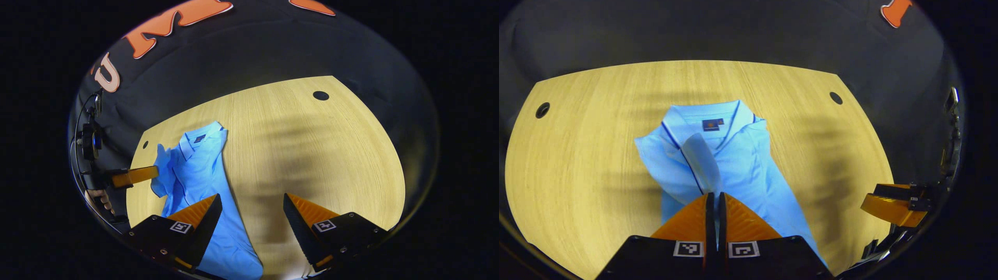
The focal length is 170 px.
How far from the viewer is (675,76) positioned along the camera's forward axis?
34.8 centimetres

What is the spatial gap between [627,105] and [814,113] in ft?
1.480

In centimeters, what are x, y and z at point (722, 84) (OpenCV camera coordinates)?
(-6.1, -15.0, 37.6)

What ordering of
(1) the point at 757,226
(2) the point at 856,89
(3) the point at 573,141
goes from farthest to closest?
(2) the point at 856,89 → (3) the point at 573,141 → (1) the point at 757,226

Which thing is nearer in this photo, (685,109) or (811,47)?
(685,109)

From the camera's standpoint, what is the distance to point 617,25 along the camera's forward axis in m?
0.185

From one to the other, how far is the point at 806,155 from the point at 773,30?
1.146 feet

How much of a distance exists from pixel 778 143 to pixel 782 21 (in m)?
0.335

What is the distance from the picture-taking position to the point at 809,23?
326mm

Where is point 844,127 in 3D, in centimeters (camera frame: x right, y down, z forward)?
(27.9, -3.3, 42.7)

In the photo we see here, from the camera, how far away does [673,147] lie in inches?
9.61

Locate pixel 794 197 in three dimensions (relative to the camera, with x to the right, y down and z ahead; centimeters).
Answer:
(8.3, 11.4, 26.8)

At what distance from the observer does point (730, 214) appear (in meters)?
0.114

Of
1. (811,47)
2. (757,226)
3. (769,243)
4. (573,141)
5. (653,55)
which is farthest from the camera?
(811,47)

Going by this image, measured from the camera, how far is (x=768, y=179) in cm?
27.1

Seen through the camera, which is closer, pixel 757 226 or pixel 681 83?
pixel 757 226

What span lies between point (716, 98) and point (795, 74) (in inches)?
11.47

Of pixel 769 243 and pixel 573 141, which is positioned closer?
pixel 769 243

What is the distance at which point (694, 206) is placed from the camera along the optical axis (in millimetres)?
119

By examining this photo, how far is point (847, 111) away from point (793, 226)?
1.413ft

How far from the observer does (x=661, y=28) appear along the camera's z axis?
0.800 feet

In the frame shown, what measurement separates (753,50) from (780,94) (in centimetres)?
15.7

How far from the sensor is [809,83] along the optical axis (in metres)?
0.487
